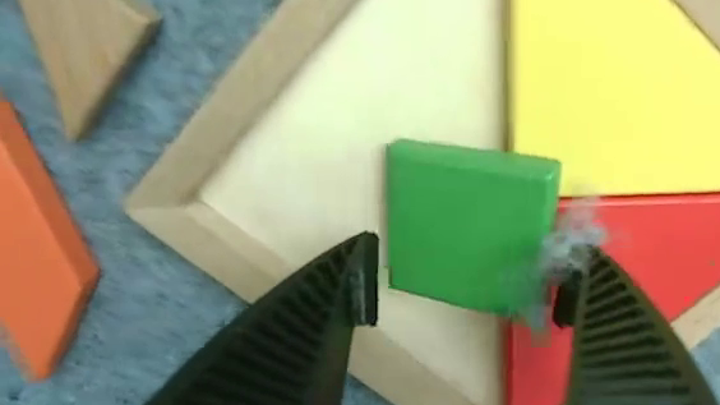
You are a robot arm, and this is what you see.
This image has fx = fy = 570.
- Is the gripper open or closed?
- Open, around a block
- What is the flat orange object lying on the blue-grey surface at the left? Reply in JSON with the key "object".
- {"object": "puzzle piece"}
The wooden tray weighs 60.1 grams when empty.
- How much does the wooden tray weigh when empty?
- 60.1 grams
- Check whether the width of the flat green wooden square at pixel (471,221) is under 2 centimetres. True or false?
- false
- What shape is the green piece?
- Roughly square
